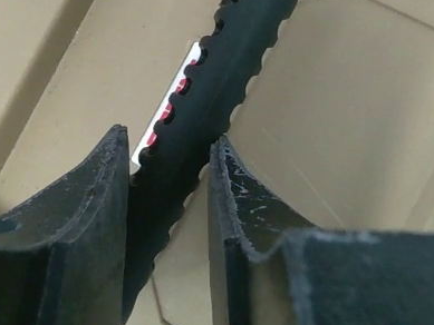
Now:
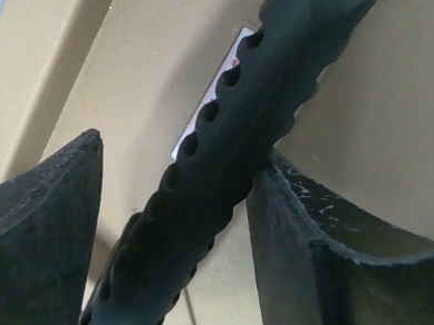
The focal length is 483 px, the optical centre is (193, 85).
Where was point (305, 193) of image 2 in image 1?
on the gripper
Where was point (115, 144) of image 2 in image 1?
hidden
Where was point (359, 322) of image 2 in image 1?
on the gripper
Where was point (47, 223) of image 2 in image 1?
on the gripper
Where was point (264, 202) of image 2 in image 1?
on the gripper
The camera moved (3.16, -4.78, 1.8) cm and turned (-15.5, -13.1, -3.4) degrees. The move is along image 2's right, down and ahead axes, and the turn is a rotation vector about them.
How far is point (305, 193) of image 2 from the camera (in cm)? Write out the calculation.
Match in image 1: it moves with the camera, so can't triangulate
Depth by eye ≈ 9.6 cm
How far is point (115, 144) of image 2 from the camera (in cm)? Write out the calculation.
Match in image 1: hidden, so can't triangulate
Depth by eye ≈ 18.2 cm
